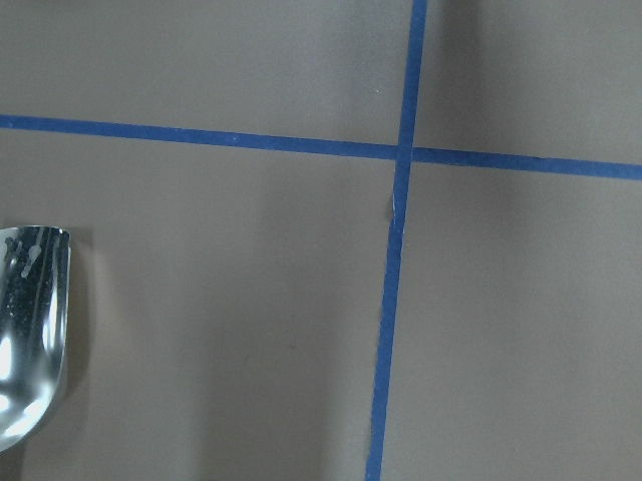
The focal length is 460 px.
Measured in 3D, the distance from the spot at pixel 39,343 to the spot at pixel 3,152 is 5.7 inches.
Measured point to point, the spot at pixel 61,55 and the spot at pixel 425,200 are 11.3 inches apart.
Looking through the camera, the spot at pixel 4,31 is about 13.6 inches away.
The depth of the spot at pixel 3,152 is 13.4 inches.
The distance from the camera to the spot at pixel 339,83 comes out to 12.7 inches.
